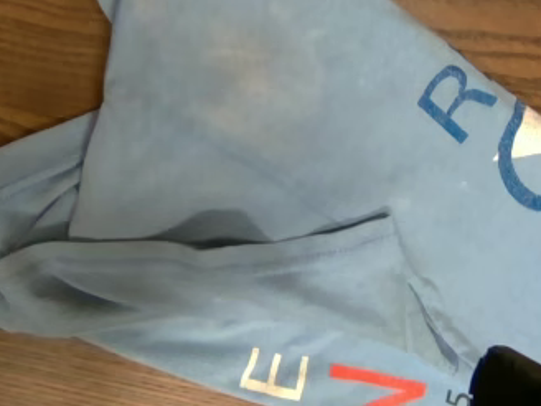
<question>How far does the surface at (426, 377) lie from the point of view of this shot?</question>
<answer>About 11.5 inches.</answer>
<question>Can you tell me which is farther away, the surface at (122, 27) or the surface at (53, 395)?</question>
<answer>The surface at (53, 395).</answer>
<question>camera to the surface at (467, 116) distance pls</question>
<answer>About 10.7 inches.</answer>
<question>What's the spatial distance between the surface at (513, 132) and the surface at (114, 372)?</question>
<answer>About 9.4 inches.</answer>
